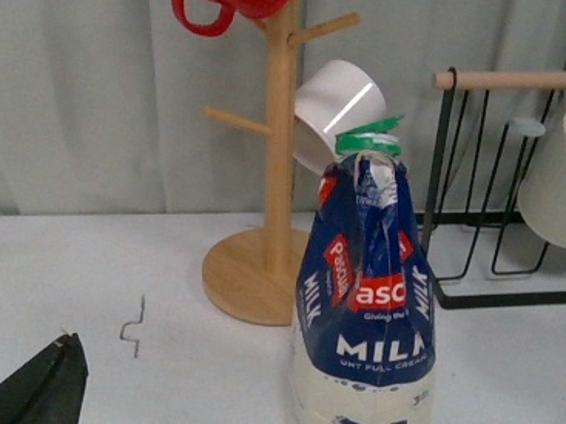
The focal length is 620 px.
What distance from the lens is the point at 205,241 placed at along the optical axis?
1.885ft

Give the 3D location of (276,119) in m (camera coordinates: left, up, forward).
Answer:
(0.005, 0.066, 0.439)

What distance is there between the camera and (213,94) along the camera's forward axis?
1.701 feet

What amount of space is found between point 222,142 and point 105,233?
0.470 ft

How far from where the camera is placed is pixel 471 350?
461 mm

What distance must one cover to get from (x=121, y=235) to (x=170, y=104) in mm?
140

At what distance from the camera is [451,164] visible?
54.7cm

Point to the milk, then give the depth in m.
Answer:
[363, 332], 0.268 m

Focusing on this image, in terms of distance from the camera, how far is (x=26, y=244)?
56.2cm

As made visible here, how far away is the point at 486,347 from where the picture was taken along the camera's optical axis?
46.5cm

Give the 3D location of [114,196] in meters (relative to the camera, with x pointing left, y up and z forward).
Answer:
(0.161, 0.015, 0.588)

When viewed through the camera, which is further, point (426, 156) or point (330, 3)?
point (426, 156)

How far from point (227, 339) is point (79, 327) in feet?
0.377

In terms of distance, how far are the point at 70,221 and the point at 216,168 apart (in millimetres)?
156

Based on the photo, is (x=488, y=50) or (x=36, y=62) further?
(x=488, y=50)

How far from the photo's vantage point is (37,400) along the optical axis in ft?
0.268

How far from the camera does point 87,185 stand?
1.888 ft

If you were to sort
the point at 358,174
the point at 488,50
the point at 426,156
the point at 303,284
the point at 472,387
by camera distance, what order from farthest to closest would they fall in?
the point at 426,156, the point at 488,50, the point at 472,387, the point at 303,284, the point at 358,174
